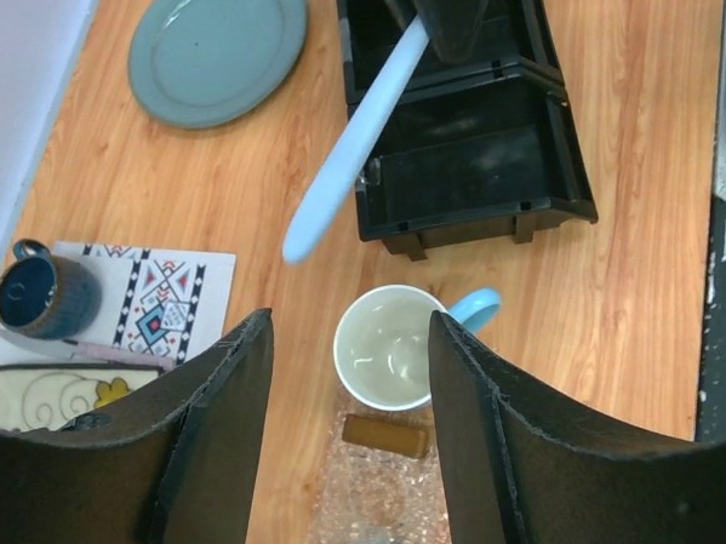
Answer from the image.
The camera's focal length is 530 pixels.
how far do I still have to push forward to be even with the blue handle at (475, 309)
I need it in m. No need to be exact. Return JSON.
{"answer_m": 0.11}
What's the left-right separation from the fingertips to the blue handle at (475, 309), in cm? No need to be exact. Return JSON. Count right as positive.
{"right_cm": 8}
